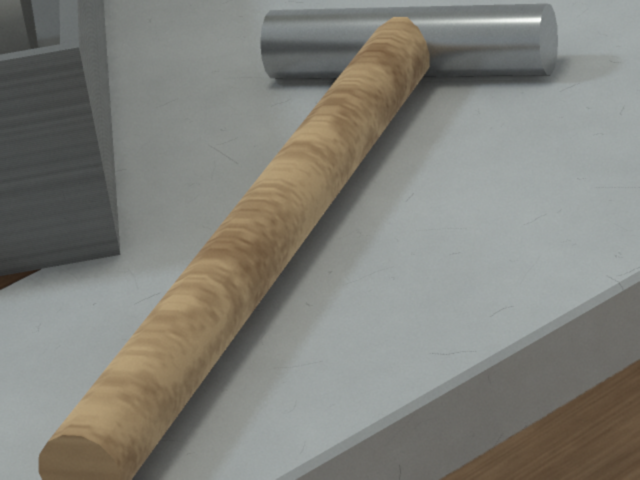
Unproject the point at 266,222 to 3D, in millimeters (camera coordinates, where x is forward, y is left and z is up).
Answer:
(769, 17, 6)

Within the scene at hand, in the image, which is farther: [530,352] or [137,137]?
[137,137]

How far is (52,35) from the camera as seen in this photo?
3.351 ft

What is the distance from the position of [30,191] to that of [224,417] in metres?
0.138

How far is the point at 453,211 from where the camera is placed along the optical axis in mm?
812

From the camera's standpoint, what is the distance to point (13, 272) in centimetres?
81.7

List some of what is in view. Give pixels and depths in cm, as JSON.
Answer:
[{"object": "hammer", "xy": [285, 203], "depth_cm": 78.2}]

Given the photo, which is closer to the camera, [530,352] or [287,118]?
[530,352]

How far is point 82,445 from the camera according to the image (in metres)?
0.657

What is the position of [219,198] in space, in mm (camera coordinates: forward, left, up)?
(850, 35, 14)

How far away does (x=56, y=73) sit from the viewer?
0.790 meters

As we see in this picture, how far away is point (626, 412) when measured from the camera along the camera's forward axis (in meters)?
2.293

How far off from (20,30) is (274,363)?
270 mm

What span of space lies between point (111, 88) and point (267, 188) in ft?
0.632

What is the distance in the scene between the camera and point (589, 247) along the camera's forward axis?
2.535 ft

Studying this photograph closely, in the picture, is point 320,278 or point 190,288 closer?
point 190,288

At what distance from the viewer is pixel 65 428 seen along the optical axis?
0.662 m

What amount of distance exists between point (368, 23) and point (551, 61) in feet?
0.230
